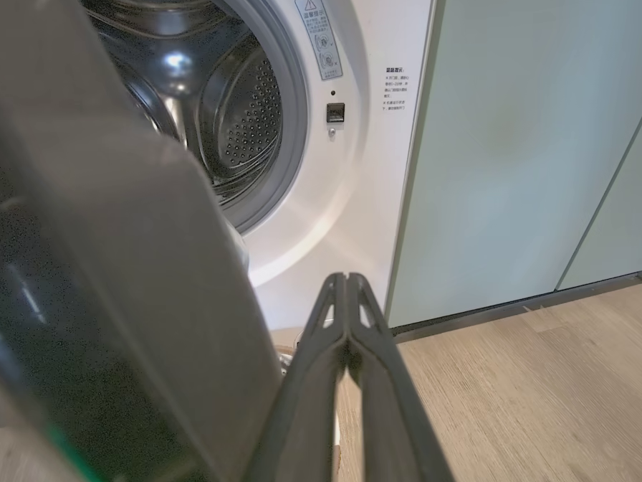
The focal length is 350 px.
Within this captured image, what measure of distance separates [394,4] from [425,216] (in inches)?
11.07

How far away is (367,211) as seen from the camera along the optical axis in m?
0.481

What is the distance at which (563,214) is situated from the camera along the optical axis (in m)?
0.598

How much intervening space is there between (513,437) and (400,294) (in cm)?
30.8

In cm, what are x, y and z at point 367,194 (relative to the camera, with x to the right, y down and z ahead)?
(6.2, -6.1, 46.5)

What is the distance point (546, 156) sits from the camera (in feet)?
1.661

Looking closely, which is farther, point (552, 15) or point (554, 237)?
point (554, 237)

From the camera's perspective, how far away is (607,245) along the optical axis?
0.703 m

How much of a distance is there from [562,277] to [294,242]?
610 millimetres

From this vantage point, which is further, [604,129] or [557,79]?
[604,129]

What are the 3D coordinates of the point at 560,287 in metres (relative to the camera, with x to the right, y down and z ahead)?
(0.536, 0.106, 0.746)

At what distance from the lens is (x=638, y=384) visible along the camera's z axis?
642mm

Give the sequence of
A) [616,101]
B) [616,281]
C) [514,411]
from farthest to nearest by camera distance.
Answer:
[616,281]
[514,411]
[616,101]

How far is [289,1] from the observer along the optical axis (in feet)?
1.082

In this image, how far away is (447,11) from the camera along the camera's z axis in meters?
0.351

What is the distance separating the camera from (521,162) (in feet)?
1.639

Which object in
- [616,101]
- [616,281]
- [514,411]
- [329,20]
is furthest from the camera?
[616,281]

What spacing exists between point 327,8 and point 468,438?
2.148 feet

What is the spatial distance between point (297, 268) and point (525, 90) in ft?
1.274

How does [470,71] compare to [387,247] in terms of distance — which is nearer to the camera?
[470,71]

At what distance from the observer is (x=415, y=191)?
482 mm

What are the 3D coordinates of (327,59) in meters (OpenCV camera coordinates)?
(0.007, -0.192, 0.369)

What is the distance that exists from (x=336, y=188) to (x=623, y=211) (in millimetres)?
611
